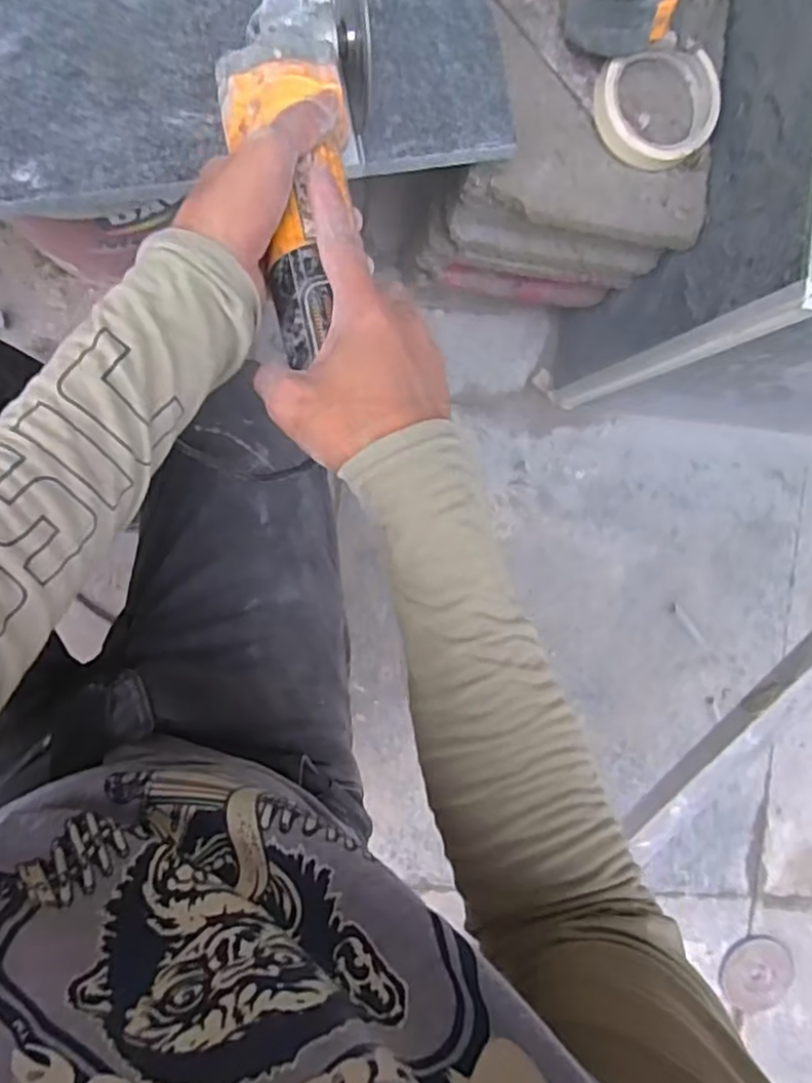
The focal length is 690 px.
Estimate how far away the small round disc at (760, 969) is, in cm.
92.3
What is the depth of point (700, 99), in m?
0.518
